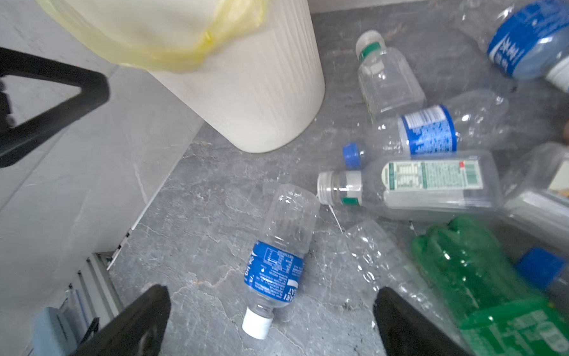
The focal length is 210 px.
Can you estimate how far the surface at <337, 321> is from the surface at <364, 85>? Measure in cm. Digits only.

28.1

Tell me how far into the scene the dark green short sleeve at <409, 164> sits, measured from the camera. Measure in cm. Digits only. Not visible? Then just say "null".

null

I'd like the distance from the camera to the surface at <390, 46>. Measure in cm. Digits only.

37.4

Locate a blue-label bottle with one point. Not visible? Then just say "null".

<278, 259>

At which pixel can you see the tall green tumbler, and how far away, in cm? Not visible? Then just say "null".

null

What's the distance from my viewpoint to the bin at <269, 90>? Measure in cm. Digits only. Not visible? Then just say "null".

28.0

